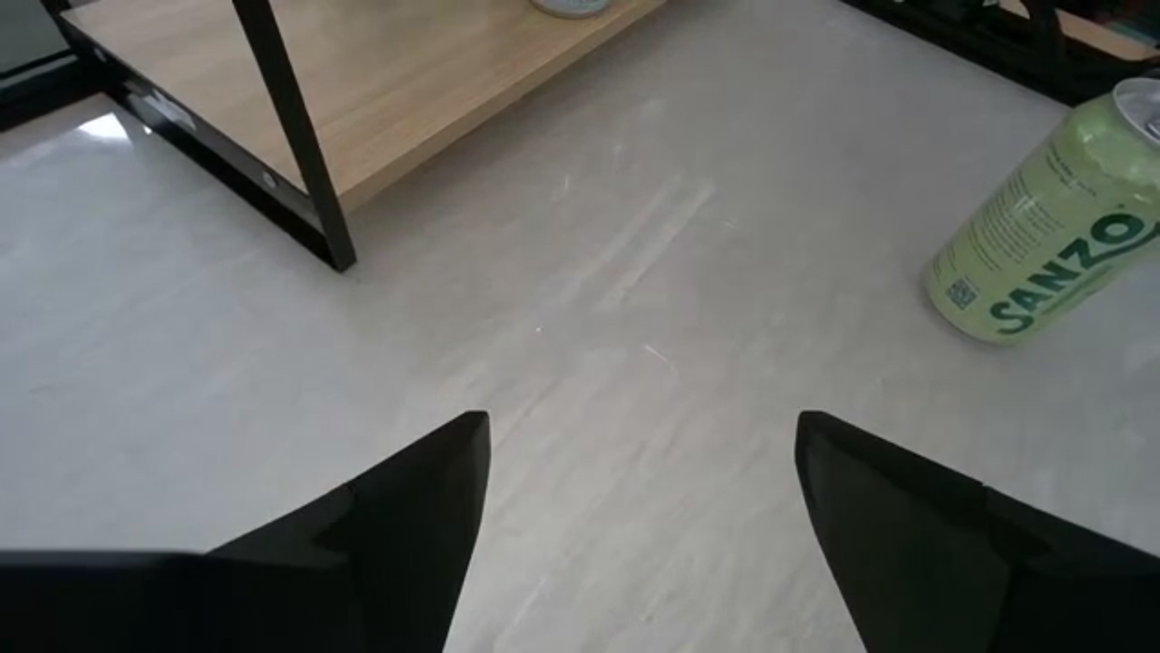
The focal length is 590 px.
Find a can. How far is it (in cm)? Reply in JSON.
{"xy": [1064, 225], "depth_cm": 24.5}
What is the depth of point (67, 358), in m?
0.245
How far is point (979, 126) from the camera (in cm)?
42.9
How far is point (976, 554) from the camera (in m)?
0.062
